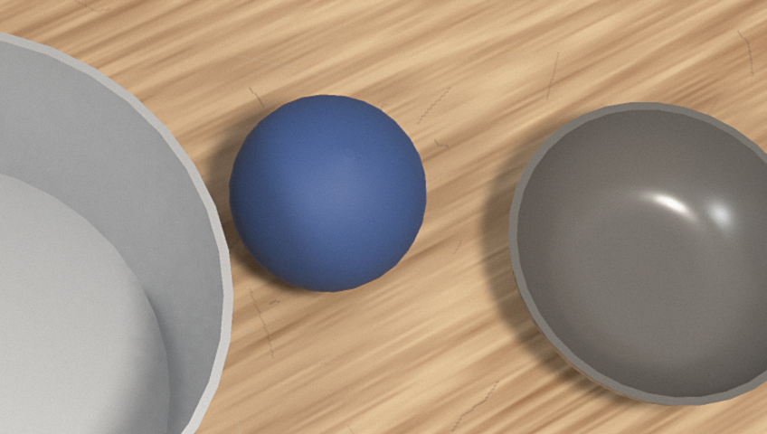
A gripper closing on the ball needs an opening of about 65 mm.
